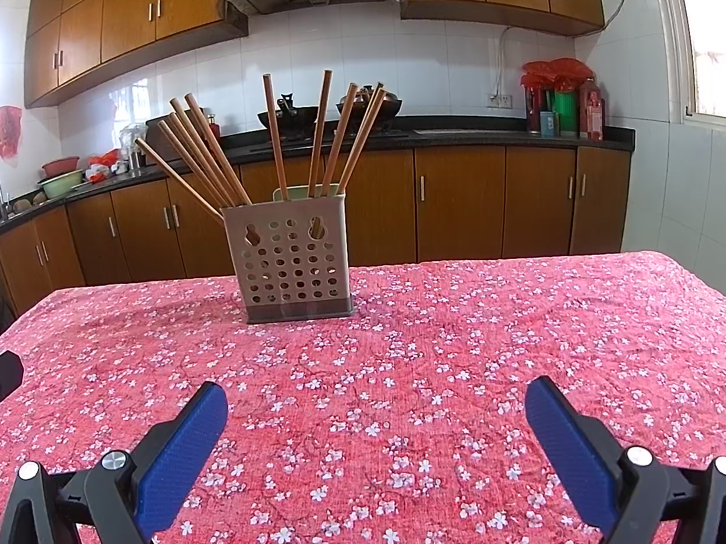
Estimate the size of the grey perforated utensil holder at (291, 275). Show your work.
Physical size ≈ 13.0 cm
Edge pixels: (233, 264), (347, 255)
Size in the image = √((347 - 233)² + (264 - 255)²) = 114 px
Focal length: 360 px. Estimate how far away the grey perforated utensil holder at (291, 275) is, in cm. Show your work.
Depth = focal length × physical size / size in the image = 360 × 13.0 / 114 = 41.1 cm
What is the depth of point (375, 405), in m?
0.285
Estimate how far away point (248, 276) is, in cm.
39.5
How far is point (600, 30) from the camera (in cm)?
141.7
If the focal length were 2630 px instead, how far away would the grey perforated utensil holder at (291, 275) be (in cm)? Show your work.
Depth = focal length × physical size / size in the image = 2630 × 13.0 / 114 = 299.9 cm
